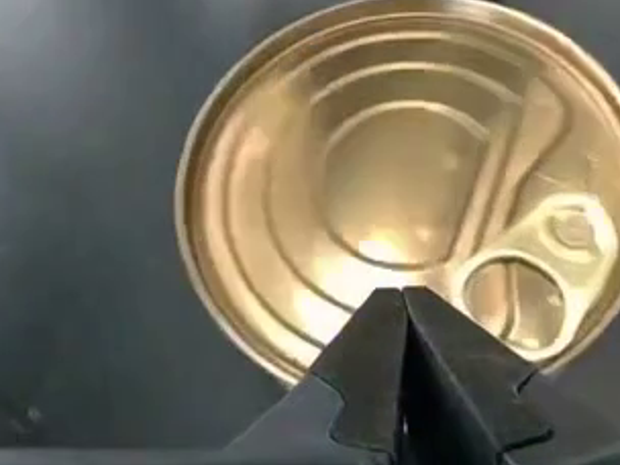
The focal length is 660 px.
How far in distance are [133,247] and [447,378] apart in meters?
0.10

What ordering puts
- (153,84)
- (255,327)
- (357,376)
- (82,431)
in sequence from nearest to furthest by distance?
(357,376)
(255,327)
(82,431)
(153,84)

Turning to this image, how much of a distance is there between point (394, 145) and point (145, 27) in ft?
0.32

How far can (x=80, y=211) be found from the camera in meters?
0.17

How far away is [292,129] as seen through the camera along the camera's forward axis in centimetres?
13.4

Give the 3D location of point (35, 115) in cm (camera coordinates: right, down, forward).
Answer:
(-7.5, -3.2, 18.3)

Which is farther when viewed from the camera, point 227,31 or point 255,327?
point 227,31

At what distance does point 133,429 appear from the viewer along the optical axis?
0.14 metres

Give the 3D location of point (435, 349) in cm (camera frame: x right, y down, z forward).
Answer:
(1.5, 1.4, 8.1)

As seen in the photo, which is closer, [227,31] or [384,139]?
[384,139]

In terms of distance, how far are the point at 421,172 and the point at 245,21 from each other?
0.08m

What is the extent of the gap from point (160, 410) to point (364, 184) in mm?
66

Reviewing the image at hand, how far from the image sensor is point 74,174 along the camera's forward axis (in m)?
0.17

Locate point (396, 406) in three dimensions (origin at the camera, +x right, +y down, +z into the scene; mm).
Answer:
(9, 18, 69)

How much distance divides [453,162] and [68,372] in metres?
0.10

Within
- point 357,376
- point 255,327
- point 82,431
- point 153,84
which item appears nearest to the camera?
point 357,376

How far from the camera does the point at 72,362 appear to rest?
0.15m

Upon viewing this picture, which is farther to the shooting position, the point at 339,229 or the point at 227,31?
the point at 227,31

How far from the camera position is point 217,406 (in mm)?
143

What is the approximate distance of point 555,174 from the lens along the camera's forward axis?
0.402ft

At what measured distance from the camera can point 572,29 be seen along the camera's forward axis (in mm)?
167

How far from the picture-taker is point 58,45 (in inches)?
7.56

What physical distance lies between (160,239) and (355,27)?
0.226 feet
